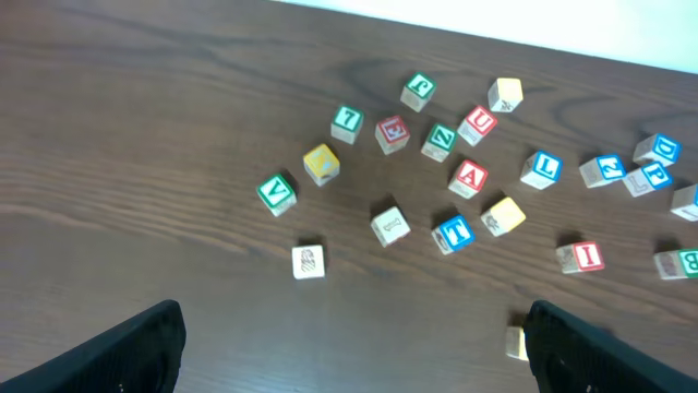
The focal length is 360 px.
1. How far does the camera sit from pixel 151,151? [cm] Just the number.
41.7
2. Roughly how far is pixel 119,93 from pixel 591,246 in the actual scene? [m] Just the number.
0.585
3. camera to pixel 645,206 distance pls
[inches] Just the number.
17.2
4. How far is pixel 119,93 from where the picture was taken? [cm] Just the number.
43.8
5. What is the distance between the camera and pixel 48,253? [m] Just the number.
0.375
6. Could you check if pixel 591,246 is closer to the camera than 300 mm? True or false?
False.
